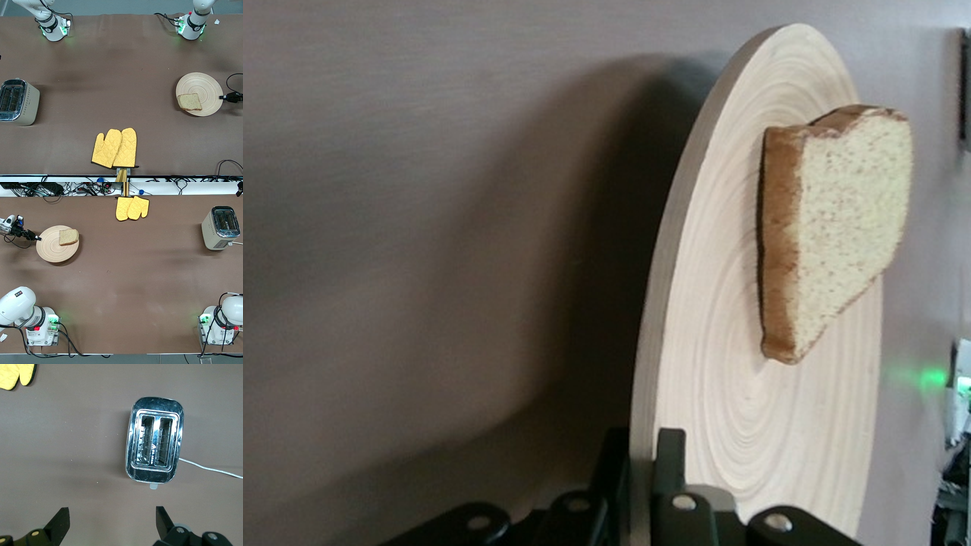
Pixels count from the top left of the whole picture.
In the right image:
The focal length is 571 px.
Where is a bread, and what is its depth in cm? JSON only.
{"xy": [834, 227], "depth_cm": 26.5}
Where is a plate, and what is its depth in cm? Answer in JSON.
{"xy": [719, 351], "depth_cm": 23.0}
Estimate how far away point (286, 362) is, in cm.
12.0
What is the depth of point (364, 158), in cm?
13.2
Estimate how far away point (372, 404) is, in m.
0.136
